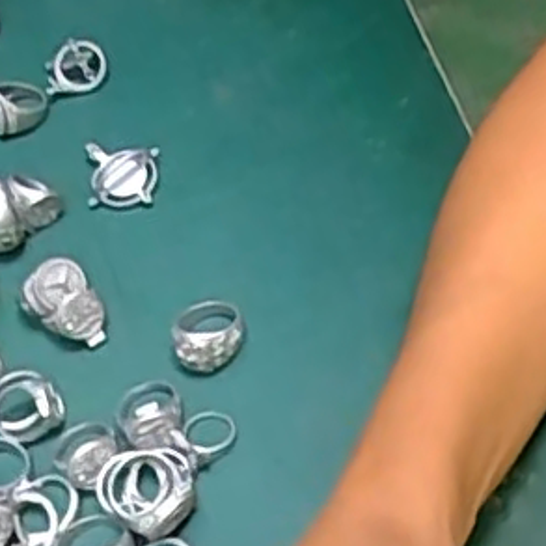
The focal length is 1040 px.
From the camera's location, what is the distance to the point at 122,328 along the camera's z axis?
0.392 m

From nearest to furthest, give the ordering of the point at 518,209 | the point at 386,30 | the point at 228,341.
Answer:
the point at 518,209 → the point at 228,341 → the point at 386,30

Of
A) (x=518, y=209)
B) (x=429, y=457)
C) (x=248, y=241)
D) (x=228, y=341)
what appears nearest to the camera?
(x=429, y=457)

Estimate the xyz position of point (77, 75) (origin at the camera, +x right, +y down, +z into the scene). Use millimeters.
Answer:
(-85, -86, 462)

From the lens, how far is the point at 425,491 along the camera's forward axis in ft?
0.818

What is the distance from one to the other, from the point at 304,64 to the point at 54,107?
0.108 metres

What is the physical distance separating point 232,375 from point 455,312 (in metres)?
0.109

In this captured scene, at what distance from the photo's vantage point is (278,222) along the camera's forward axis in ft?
1.353

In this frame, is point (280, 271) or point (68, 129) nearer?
point (280, 271)

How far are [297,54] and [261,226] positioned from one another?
89 millimetres

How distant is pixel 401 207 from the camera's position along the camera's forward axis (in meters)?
0.406

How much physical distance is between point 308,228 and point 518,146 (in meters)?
0.095

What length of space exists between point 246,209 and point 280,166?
2.5cm

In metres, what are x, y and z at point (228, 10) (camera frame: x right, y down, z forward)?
(-0.020, -0.120, 0.479)

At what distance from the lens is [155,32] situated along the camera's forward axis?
1.567ft

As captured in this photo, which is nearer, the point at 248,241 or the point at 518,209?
the point at 518,209

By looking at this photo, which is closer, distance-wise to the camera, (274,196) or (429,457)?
(429,457)

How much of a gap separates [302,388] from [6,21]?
23.6cm

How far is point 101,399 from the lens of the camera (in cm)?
37.4

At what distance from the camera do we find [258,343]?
0.383m

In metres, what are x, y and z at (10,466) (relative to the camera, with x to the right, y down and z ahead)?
(-0.090, 0.067, 0.373)

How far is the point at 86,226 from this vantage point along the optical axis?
41.8 cm

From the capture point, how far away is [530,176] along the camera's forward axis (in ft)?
1.088
